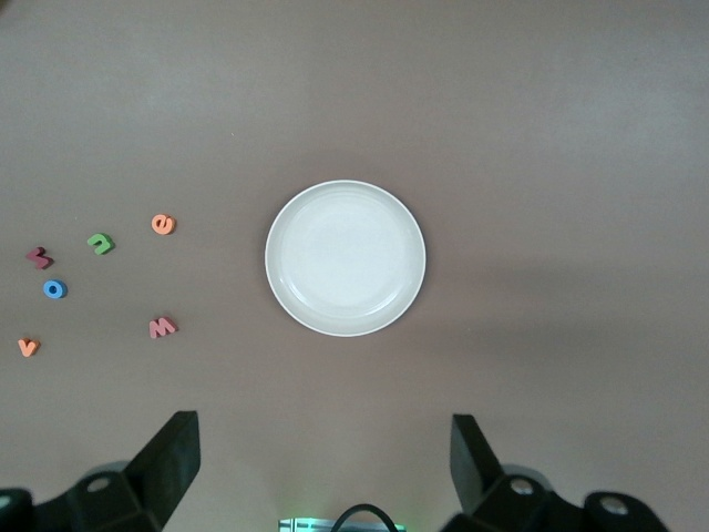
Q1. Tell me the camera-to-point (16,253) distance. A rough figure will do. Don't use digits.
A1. Fifty-six centimetres.

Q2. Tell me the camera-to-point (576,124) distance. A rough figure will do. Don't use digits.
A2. Fifty-one centimetres.

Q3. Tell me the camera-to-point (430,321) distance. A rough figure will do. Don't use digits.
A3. Fifty-seven centimetres.

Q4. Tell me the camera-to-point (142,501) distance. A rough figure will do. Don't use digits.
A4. Eleven centimetres.

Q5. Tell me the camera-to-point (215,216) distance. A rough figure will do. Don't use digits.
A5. Fifty-four centimetres.

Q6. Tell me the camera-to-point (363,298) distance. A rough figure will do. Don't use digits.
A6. Fifty-six centimetres.

